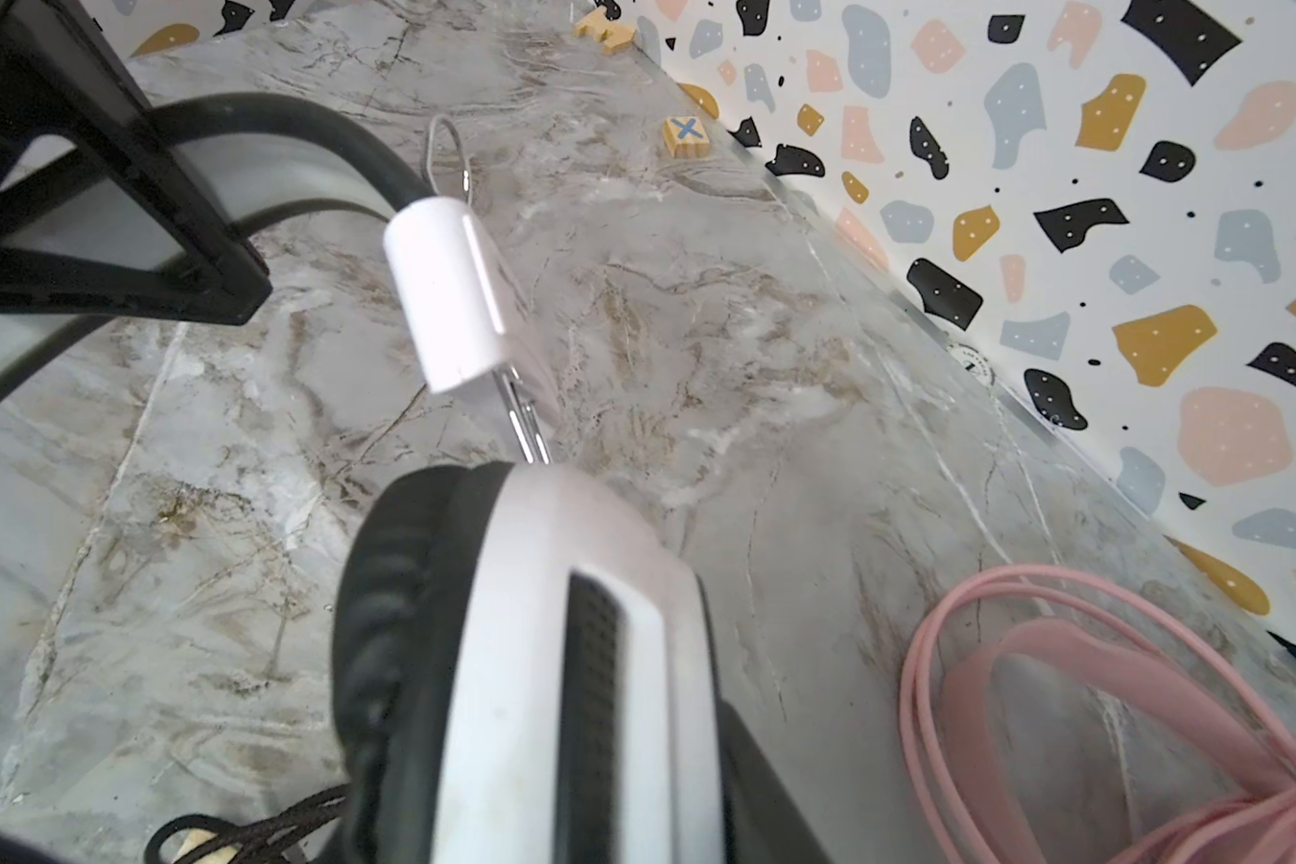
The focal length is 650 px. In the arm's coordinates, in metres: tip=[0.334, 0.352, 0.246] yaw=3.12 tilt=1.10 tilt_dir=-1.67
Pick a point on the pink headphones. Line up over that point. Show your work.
Pink headphones: at (1291, 828)
Going straight down, the gripper lands at: (562, 736)
Gap right in the image ≈ 0.315 m
Gap up in the image ≈ -0.006 m
Image right, in the arm's axes = (cos(yaw), sin(yaw)) = (cos(3.12), sin(3.12)) = (-1.000, 0.022)
Image up, in the arm's axes = (-sin(yaw), cos(yaw)) = (-0.022, -1.000)
Move = gap right · image right + gap up · image up = 0.315 · (-1.000, 0.022) + (-0.006) · (-0.022, -1.000) = (-0.315, 0.013) m
New position = tip + move = (0.334, 0.352) + (-0.315, 0.013) = (0.019, 0.365) m
Distance to move = √((-0.315)² + 0.013²) = 0.315 m
Already lined up (within 0.02 m)? 0.315 ≥ 0.02, so no
